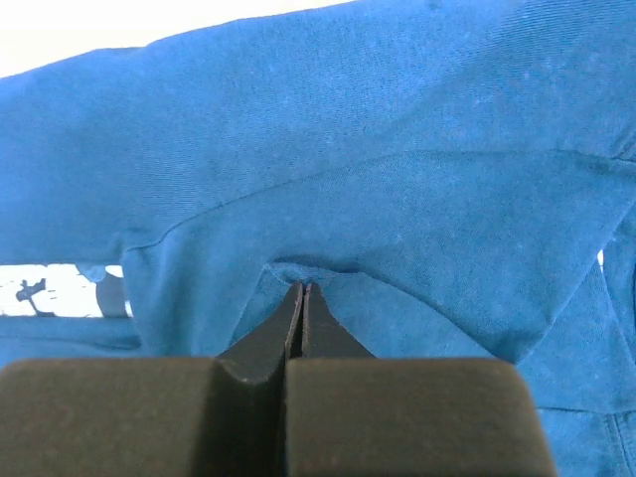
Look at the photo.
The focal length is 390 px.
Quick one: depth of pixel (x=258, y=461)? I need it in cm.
approx. 6.0 cm
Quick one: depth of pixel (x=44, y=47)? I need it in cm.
approx. 16.6 cm
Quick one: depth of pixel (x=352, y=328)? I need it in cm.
approx. 17.0 cm
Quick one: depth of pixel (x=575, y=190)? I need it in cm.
approx. 14.4 cm
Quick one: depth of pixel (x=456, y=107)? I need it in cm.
approx. 13.1 cm
